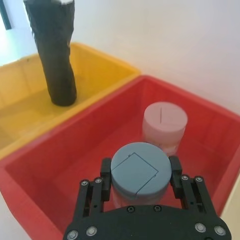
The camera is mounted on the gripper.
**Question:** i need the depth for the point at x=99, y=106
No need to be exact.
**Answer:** 10 in

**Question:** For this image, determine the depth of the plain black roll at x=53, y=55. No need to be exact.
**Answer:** 11 in

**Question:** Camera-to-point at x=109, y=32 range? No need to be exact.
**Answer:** 17 in

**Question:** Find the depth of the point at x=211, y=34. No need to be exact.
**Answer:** 11 in

